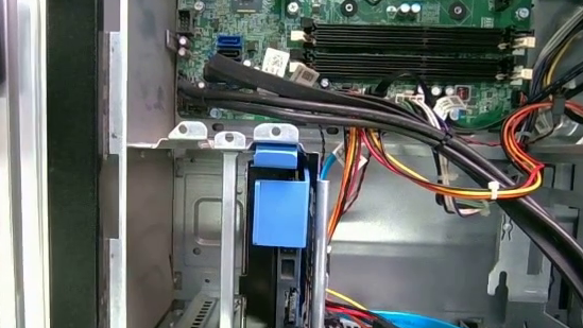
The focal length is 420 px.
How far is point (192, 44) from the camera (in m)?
0.297
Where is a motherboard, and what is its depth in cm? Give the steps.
Position in the image: (335, 7)
Opposite edges: (177, 28), (529, 28)
Apparent size = 529 - 177 = 352 px
Actual size ~ 24.2 cm
Distance = focal length * actual size / apparent size = 420 * 24.2 / 352 = 28.9 cm
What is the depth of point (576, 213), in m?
0.301
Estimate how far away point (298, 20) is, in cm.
29.3
